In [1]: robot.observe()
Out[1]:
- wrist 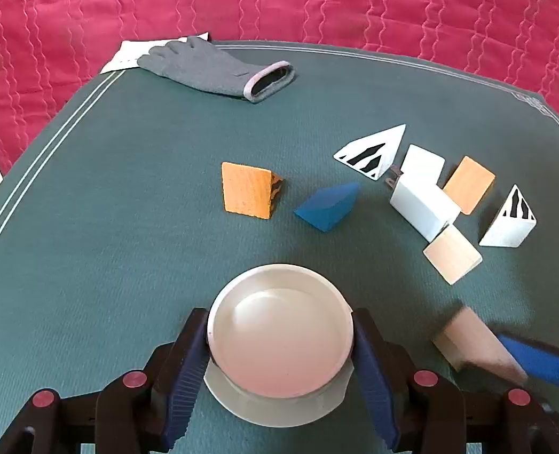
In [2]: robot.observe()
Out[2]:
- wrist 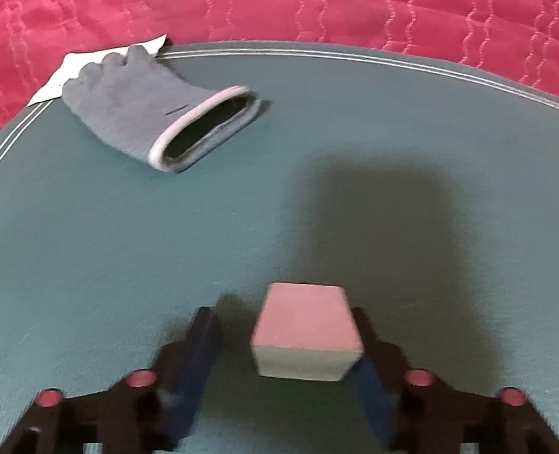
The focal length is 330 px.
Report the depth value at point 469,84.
28.0 cm
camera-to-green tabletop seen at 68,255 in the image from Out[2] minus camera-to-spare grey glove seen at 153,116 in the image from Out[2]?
-4.8 cm
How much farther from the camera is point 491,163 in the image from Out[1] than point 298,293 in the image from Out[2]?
16.7 cm
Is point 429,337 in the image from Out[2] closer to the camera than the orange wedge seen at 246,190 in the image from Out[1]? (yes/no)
yes
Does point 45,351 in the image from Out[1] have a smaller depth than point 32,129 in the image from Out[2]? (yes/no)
yes
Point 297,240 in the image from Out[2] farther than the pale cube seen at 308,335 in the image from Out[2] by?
6.1 cm
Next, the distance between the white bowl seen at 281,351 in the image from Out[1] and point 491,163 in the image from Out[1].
29.6 cm
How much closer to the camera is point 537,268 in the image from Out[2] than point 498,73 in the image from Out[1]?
33.0 cm
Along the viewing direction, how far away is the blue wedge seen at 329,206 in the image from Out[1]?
19.3 cm
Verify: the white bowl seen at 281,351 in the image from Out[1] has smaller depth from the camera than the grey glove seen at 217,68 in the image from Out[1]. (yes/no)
yes
